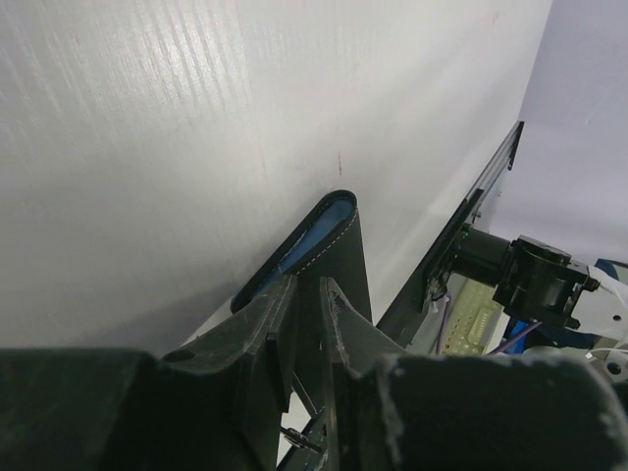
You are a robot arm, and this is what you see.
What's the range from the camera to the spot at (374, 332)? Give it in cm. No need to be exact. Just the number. 9
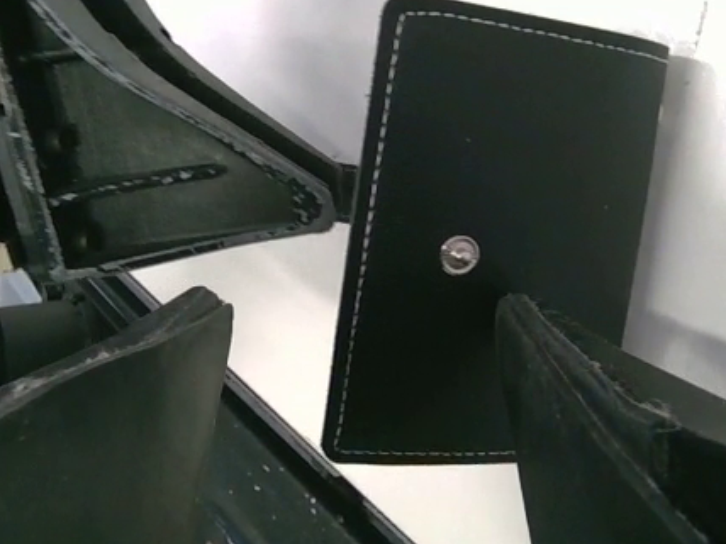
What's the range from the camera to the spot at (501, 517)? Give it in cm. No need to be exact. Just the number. 22
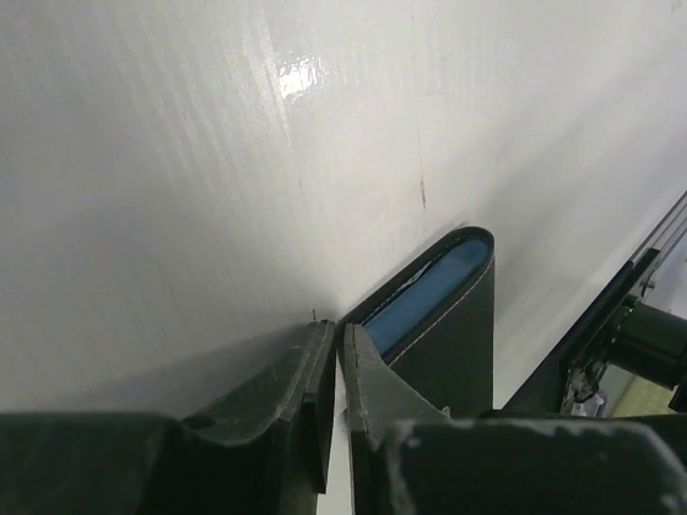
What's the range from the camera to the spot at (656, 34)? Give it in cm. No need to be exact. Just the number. 27
